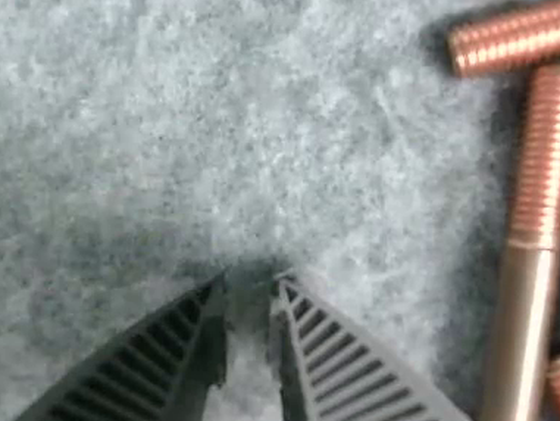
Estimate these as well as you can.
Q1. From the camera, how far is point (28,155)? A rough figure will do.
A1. around 121mm

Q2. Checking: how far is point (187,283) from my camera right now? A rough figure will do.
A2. around 123mm

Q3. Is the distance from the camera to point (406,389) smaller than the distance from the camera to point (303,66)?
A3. yes

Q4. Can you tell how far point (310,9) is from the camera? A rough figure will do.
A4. around 113mm

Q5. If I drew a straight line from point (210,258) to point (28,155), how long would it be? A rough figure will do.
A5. around 39mm

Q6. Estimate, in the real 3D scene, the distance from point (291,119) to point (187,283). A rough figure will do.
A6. around 36mm

